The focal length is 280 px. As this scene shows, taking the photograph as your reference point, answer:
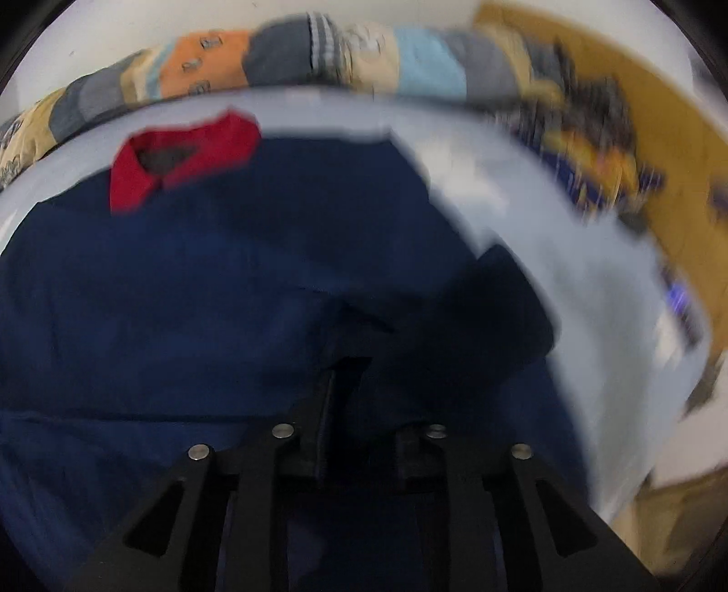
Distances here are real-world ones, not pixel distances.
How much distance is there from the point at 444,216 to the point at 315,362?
0.491 ft

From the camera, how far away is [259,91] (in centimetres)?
34.8

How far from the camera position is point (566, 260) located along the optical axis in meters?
0.233

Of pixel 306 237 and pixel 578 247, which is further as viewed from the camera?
pixel 578 247

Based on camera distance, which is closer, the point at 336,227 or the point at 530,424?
the point at 530,424

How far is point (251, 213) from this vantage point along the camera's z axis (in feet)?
0.575

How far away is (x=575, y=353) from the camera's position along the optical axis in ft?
0.567

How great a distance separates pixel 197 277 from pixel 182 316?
26 mm

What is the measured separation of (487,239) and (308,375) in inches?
7.13

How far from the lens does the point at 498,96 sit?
415 millimetres

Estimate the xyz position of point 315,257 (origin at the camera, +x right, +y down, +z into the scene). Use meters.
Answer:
(-0.028, -0.029, 0.166)

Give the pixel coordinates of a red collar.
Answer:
[182,155]

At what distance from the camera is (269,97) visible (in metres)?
0.335

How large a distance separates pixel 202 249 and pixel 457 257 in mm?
169

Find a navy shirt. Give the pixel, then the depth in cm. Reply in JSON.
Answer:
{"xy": [182, 296], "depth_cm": 13.6}

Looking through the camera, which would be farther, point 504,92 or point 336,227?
point 504,92

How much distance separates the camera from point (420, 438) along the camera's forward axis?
0.243 ft

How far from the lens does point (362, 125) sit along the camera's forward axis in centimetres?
30.4

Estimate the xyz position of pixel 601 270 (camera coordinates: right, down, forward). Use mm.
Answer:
(289, -44, 246)
